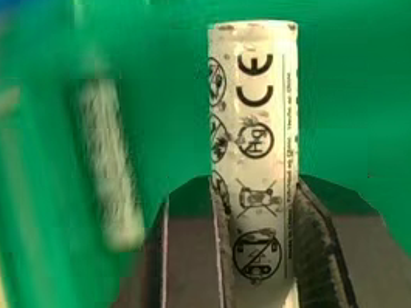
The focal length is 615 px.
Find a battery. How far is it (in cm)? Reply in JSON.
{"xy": [255, 169], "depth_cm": 9.3}
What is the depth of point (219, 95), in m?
0.094
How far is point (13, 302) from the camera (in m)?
0.148
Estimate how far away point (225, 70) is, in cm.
9.2
